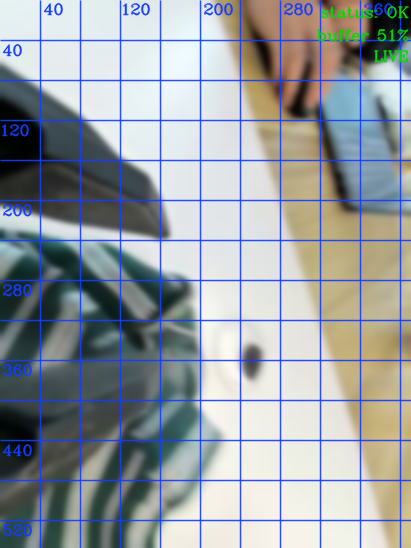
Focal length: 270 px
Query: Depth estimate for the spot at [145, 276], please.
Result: 14.5 centimeters.
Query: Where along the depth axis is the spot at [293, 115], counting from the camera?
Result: 35.9 centimeters.
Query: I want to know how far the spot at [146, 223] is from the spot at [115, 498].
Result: 14.3 centimeters.
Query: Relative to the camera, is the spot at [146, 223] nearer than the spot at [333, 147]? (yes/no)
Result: Yes.
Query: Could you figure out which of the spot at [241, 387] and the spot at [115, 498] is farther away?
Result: The spot at [241, 387].
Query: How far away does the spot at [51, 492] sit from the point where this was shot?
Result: 11.9 centimeters.
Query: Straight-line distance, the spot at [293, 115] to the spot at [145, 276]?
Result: 32.8 centimeters.
